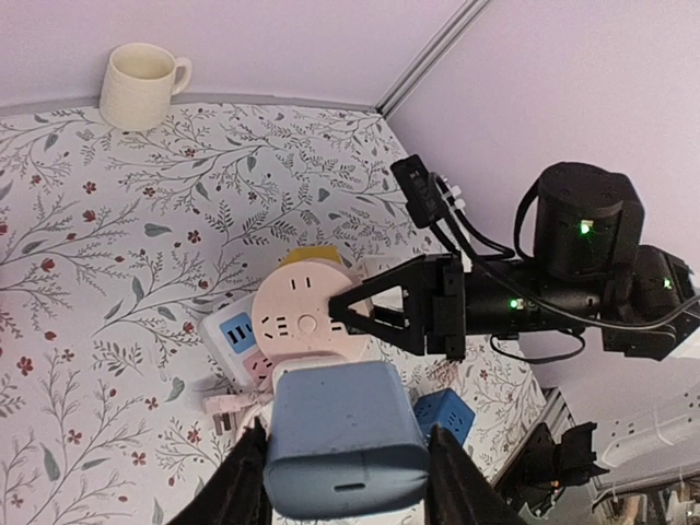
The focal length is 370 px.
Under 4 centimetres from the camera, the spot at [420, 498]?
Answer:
No.
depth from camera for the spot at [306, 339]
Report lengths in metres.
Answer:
That's 0.293 metres.
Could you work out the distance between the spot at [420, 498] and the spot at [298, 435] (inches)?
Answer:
1.4 inches
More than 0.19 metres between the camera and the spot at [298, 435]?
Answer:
No.
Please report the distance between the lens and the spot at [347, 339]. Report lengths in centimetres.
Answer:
The spot at [347, 339] sits about 28.6 centimetres away.
